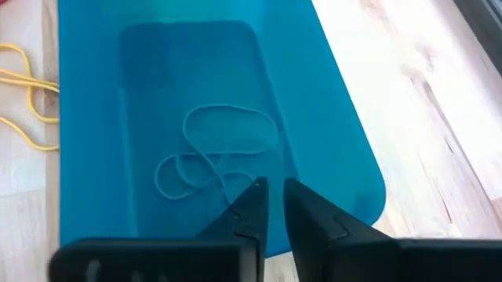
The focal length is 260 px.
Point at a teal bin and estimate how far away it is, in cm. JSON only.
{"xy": [206, 104], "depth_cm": 18.1}
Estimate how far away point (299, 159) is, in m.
0.172
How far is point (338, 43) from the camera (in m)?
0.230
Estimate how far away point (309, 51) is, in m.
0.148
